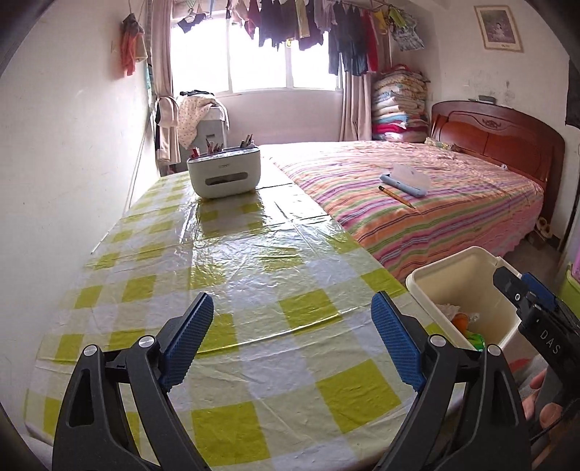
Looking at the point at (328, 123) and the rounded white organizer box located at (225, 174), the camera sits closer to the rounded white organizer box located at (225, 174).
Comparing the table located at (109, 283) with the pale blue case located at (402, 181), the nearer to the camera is the table.
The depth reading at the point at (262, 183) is 0.685 m.
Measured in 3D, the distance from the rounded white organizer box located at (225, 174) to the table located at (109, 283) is 0.379 m.
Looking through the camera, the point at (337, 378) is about 0.165 m away.
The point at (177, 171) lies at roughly 1.949 m from the camera.
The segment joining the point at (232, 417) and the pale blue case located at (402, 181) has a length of 0.663 m.
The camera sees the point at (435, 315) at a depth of 0.205 m.
